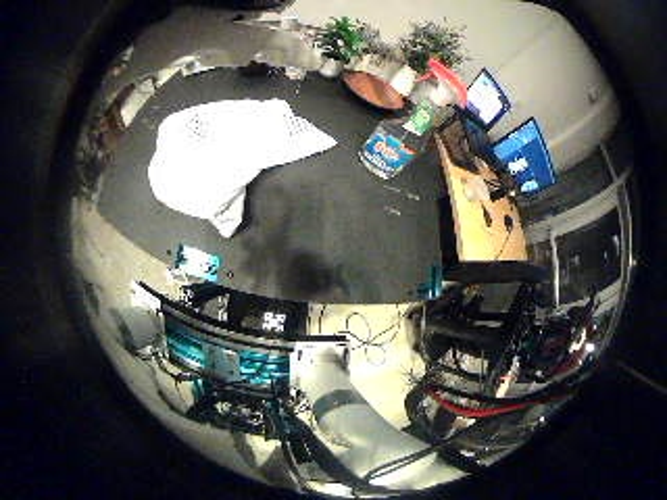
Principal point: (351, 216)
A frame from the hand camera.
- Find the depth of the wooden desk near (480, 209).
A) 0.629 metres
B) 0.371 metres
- A) 0.629 metres
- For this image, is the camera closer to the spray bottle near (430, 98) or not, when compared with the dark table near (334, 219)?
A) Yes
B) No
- A) Yes
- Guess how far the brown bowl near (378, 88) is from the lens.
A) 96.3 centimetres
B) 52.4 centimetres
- B) 52.4 centimetres
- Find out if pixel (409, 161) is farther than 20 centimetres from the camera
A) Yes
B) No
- A) Yes
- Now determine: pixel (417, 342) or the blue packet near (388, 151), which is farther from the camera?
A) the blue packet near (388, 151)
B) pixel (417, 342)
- B) pixel (417, 342)
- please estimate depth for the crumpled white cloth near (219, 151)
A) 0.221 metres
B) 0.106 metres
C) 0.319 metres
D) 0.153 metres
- A) 0.221 metres
